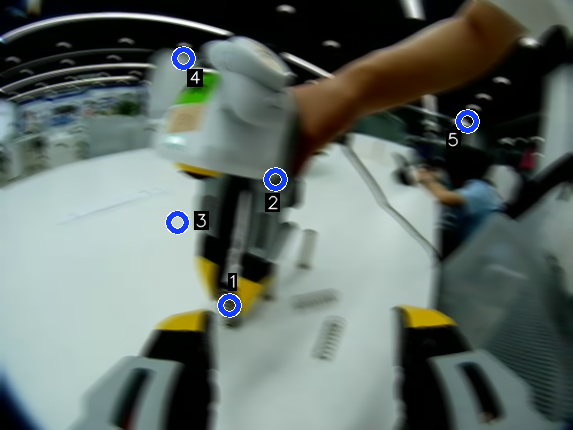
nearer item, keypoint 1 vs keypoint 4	keypoint 1
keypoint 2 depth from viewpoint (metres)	0.146
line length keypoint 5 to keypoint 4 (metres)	7.682
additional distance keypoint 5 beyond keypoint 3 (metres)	3.721
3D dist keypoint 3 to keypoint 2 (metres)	0.301
